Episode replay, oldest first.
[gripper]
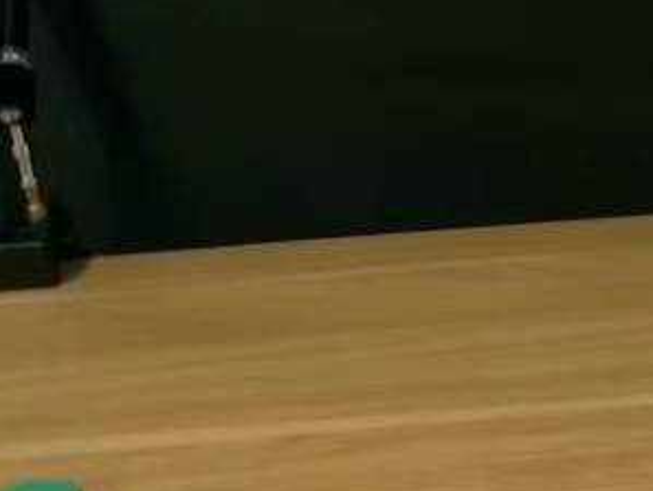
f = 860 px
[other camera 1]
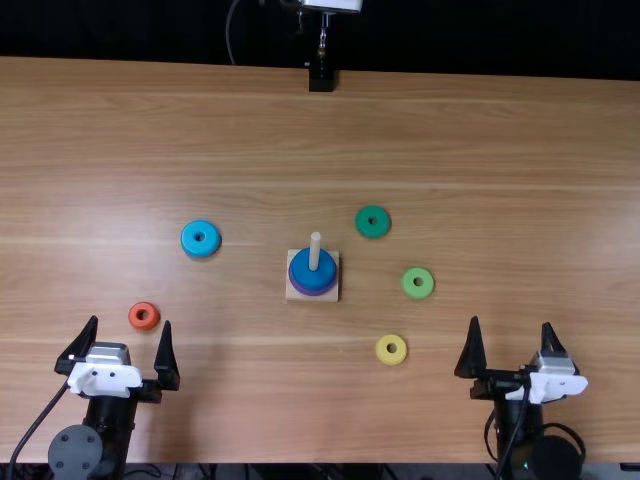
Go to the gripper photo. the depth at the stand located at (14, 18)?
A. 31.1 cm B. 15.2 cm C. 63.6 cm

C.

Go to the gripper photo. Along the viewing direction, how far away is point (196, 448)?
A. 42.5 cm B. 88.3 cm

A.

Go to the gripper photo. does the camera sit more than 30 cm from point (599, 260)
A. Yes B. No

A.

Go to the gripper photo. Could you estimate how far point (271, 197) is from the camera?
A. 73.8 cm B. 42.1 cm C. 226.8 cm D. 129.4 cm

A.

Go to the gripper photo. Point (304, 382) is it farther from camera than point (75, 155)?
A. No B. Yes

A.

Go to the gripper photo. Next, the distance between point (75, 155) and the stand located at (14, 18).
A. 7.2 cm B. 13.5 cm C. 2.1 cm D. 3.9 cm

B.

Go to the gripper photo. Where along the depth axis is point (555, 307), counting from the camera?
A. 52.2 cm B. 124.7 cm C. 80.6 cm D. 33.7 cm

A.

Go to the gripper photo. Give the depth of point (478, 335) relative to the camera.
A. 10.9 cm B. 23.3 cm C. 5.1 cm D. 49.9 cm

D.

